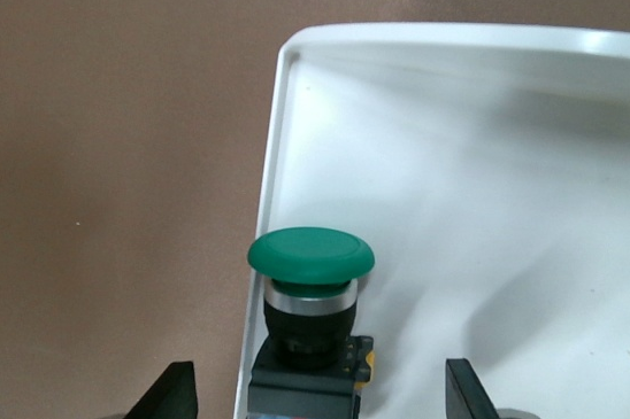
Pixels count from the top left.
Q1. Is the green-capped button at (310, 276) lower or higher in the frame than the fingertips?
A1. higher

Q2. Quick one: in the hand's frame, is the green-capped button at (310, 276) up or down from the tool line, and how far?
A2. 0.044m up

